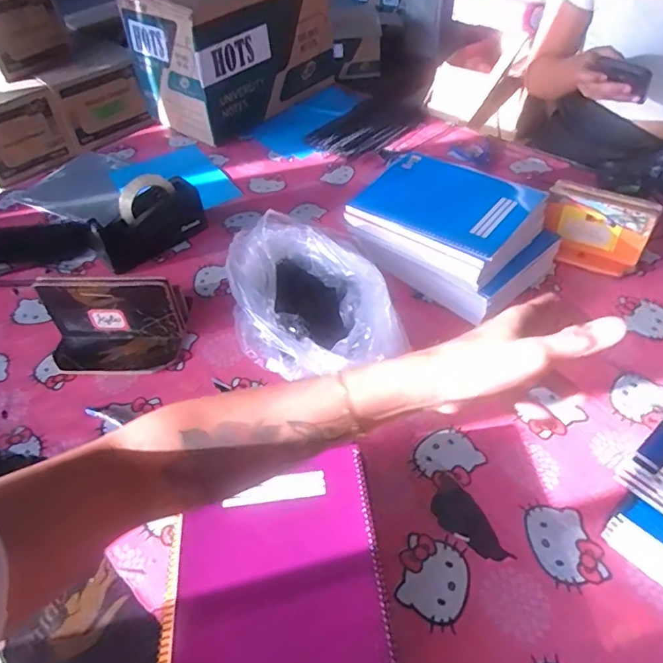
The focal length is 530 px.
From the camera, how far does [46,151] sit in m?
2.202

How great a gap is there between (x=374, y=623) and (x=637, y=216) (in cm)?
70.9

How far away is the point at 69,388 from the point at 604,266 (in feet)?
2.847

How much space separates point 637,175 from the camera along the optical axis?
919 mm

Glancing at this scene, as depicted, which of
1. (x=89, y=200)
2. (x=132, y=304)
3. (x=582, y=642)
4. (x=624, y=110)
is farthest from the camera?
(x=89, y=200)

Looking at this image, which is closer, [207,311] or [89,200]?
[207,311]

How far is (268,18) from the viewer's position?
121.3cm

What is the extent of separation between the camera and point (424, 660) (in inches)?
20.79

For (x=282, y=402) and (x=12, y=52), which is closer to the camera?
(x=282, y=402)

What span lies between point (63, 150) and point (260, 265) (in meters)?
1.889

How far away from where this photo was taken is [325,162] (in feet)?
3.924

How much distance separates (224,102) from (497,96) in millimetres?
1598

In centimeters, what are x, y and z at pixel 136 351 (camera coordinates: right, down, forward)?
(-30.3, 3.0, 80.5)

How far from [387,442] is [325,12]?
1223 millimetres

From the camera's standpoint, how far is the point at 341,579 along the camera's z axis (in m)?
0.508

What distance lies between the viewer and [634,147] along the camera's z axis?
3.548 feet

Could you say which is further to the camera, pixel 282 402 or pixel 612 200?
pixel 612 200

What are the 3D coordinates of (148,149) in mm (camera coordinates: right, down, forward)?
(-460, -458, 1276)

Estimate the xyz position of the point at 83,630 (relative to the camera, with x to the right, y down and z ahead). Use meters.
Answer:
(-0.258, 0.310, 0.554)

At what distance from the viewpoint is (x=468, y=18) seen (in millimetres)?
2245

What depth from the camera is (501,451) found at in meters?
0.674

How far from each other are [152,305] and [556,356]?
58.5 cm

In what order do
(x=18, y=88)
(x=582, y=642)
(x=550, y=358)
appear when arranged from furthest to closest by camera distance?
(x=18, y=88)
(x=582, y=642)
(x=550, y=358)
